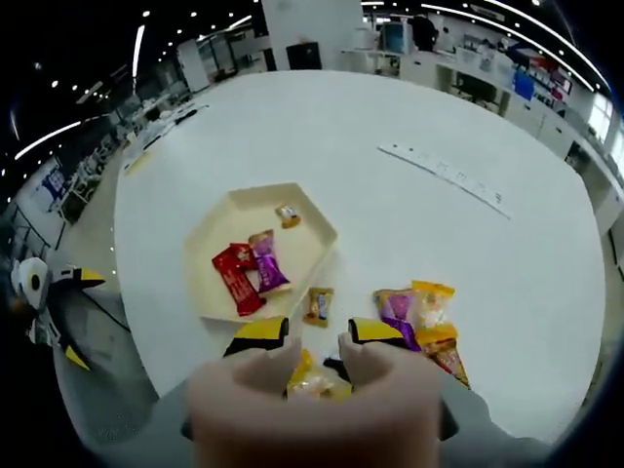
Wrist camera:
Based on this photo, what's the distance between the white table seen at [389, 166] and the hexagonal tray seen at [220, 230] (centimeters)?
About 30.0 centimeters

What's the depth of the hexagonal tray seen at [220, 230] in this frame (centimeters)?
About 29.4 centimeters

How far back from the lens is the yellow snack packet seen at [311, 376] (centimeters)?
About 15.9 centimeters

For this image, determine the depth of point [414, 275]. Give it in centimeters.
About 22.1 centimeters

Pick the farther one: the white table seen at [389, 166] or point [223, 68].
Point [223, 68]

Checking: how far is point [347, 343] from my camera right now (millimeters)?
About 85 millimeters

